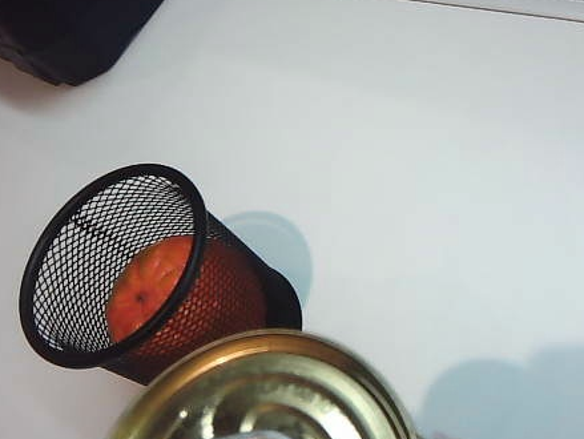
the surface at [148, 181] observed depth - 27 centimetres
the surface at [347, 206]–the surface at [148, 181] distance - 11 centimetres
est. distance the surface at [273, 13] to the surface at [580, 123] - 24 centimetres
